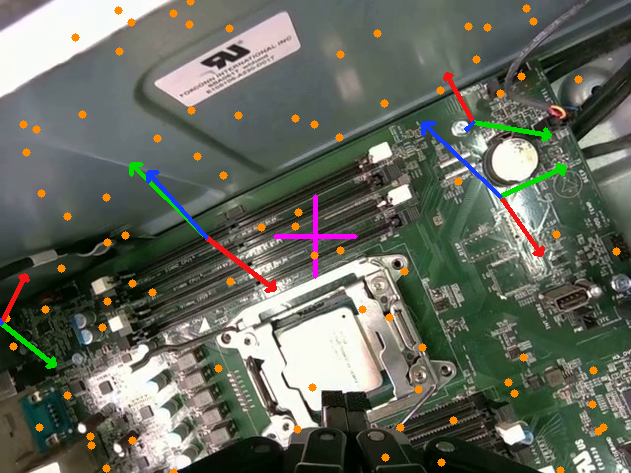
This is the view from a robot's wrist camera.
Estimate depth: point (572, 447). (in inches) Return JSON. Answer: {"estimate_in": 7.1}
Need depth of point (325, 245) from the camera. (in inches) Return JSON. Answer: {"estimate_in": 7.5}
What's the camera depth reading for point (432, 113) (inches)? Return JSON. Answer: {"estimate_in": 7.2}
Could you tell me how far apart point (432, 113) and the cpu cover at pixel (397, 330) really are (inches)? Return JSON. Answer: {"estimate_in": 4.1}
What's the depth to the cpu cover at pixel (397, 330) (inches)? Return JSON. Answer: {"estimate_in": 7.2}
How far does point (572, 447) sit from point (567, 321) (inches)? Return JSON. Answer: {"estimate_in": 2.3}
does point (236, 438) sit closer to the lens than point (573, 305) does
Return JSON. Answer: {"estimate": false}
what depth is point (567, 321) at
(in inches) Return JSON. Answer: {"estimate_in": 7.0}
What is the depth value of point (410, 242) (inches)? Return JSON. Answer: {"estimate_in": 7.3}
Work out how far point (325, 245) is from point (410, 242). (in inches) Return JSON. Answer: {"estimate_in": 1.6}
